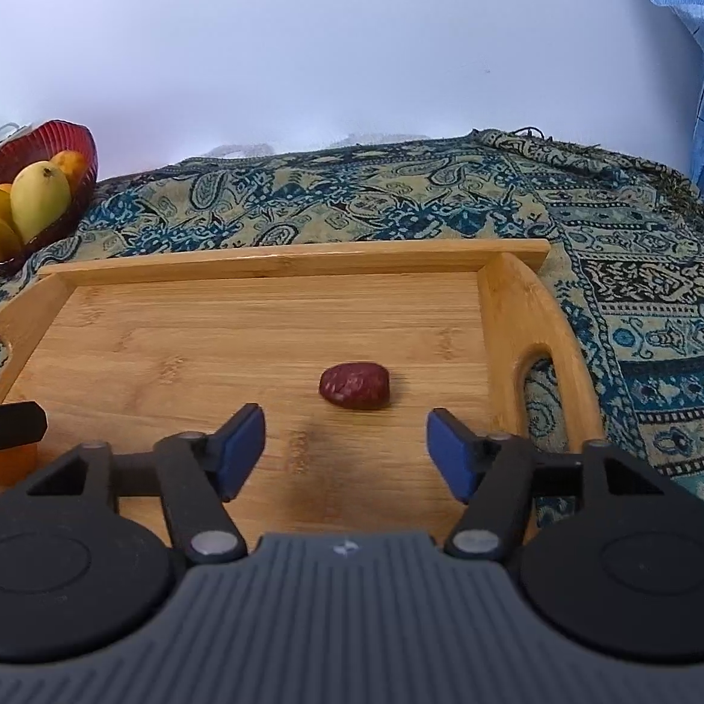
Which direction of camera yaw, left or right, would bring the tray at (130, 352) closer to the middle of the image?
[A] left
[B] right
Answer: A
To set a sponge in the opposite half of the image from the part of the tray at (130, 352), should the robot put it in the right or left half?
[A] right
[B] left
Answer: A
